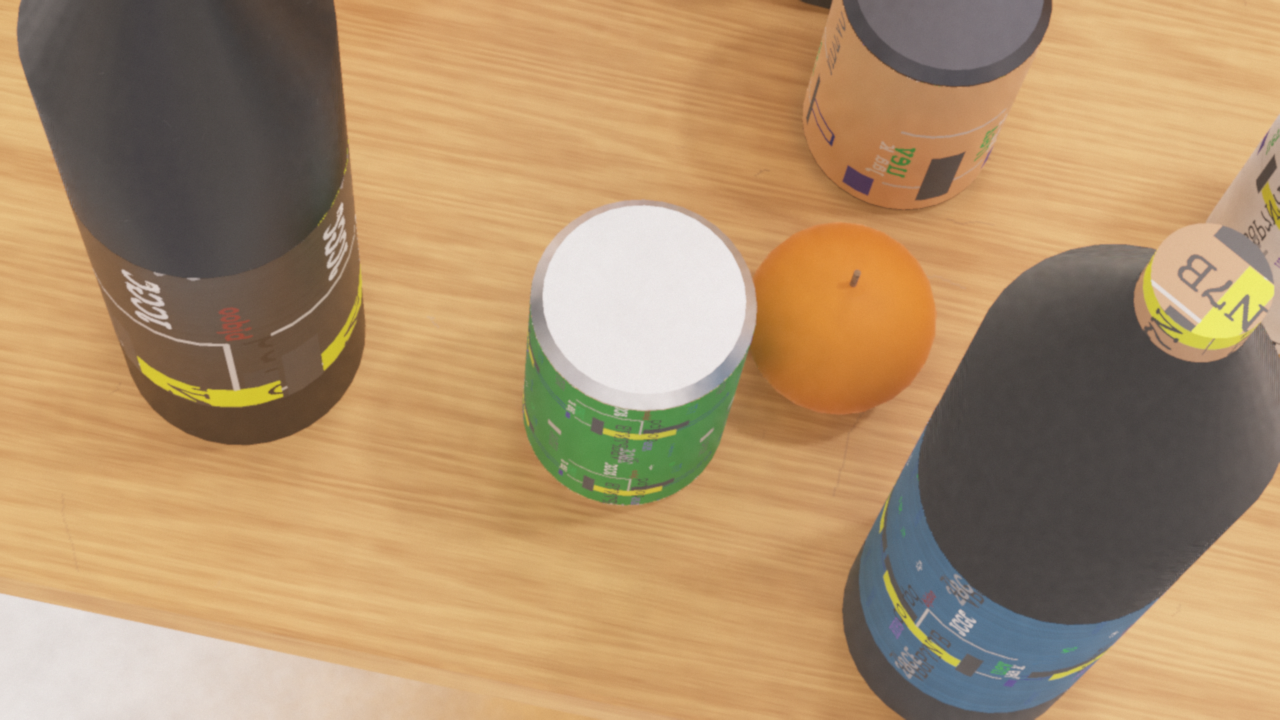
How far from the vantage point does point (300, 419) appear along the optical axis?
2.873 feet

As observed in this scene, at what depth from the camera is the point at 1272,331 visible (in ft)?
2.964

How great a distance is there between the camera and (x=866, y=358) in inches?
33.55

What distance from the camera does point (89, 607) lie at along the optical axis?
2.883ft

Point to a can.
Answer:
(634, 350)

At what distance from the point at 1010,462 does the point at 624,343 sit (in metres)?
0.178

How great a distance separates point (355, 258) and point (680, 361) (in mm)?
119

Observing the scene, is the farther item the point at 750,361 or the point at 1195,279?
the point at 750,361

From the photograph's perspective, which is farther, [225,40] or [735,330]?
[735,330]

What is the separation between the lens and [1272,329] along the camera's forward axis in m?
0.902

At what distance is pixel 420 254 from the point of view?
0.914 meters

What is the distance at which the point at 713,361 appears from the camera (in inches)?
31.05

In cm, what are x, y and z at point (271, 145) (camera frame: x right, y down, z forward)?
(-10.2, -5.9, 67.6)

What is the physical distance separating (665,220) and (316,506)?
0.173m

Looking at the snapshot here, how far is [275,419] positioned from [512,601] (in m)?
0.106

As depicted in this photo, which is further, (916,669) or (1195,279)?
(916,669)

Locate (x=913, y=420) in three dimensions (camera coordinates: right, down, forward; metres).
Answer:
(0.101, 0.022, 0.904)

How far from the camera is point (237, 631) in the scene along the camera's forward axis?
0.869 m
